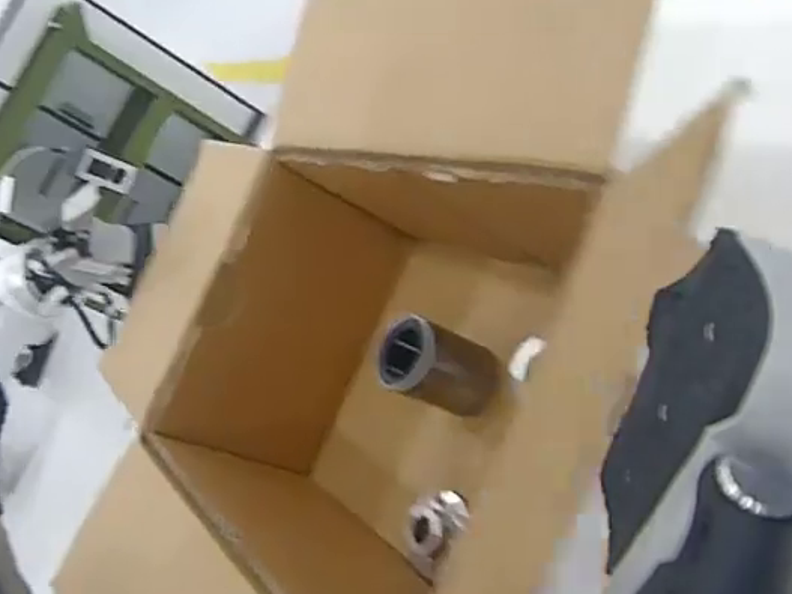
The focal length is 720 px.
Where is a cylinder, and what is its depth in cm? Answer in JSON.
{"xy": [424, 358], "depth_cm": 45.0}
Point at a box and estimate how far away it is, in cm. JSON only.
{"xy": [438, 172], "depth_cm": 37.9}
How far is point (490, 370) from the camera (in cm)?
48.2
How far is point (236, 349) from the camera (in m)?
0.55
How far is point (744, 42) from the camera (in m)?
0.44
